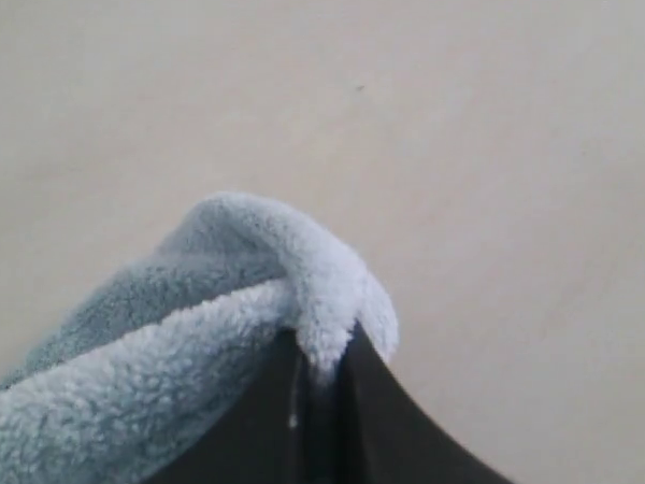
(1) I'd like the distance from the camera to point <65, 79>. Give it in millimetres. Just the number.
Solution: 225
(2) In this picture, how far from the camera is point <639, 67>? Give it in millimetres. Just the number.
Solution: 199
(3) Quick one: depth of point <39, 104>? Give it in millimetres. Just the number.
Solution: 224
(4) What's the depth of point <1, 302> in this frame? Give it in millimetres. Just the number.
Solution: 207
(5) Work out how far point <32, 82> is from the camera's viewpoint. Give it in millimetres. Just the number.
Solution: 226
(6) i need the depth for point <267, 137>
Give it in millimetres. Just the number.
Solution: 210
